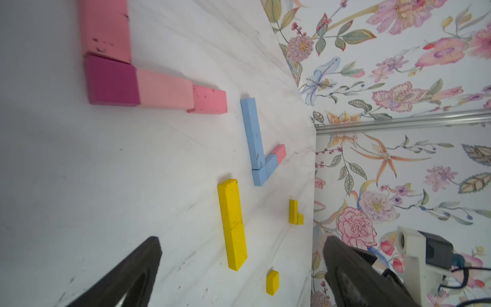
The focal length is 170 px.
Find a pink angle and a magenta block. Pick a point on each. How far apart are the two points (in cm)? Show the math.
Pink angle: at (148, 87), depth ~ 15.1 cm
Magenta block: at (111, 82), depth ~ 12.8 cm
Gap in the image plane ~ 1.6 cm
Depth gap = 15.1 - 12.8 = 2.3 cm
Total distance = sqrt(gap in the image plane**2 + depth gap**2) = sqrt(1.6**2 + 2.3**2) = 2.8 cm
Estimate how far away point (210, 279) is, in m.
0.223
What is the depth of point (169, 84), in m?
0.169
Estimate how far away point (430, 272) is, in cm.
20.7
